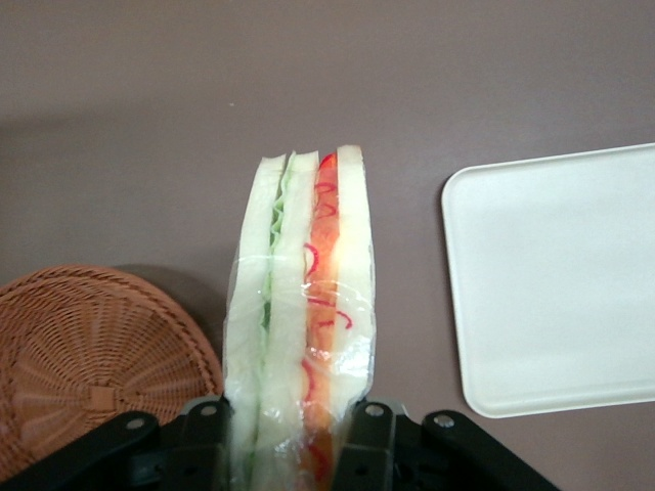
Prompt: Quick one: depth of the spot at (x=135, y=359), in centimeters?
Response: approx. 42.0 centimeters

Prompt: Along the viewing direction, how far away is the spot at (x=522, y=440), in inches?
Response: approx. 16.8 inches

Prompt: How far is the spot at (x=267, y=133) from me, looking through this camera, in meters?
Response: approx. 0.425 meters

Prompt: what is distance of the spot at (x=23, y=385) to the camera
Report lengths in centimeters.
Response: approx. 42.7 centimeters

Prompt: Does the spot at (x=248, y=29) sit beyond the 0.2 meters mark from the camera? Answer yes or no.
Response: yes

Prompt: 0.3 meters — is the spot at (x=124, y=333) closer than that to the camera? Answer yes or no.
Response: no

